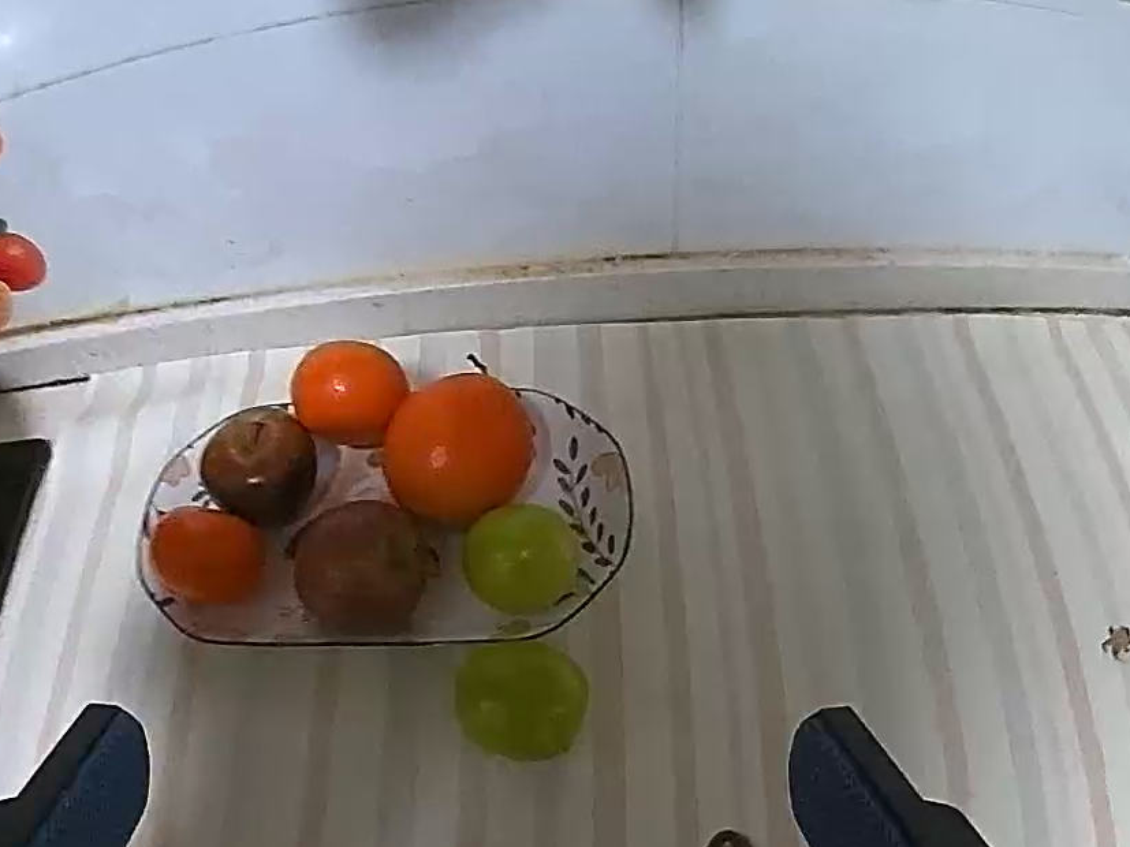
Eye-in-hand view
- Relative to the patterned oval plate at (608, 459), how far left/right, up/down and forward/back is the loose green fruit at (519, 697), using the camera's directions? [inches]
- left by 2.1 inches, down by 4.3 inches and back by 3.6 inches
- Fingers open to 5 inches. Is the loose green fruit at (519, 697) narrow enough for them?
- yes
